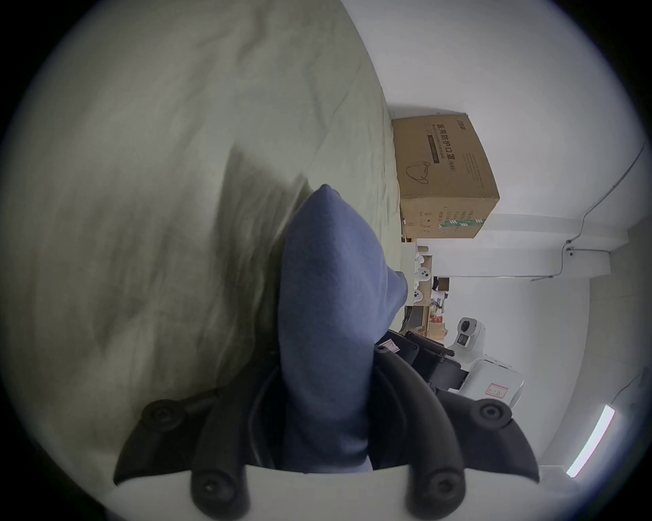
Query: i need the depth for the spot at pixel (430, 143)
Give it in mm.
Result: approx. 800 mm
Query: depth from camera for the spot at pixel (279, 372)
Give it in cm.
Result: approx. 7.8 cm
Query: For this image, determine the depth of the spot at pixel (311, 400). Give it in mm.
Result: approx. 66 mm
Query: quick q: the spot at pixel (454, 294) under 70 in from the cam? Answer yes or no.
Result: no
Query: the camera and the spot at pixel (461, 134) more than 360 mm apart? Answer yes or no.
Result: yes
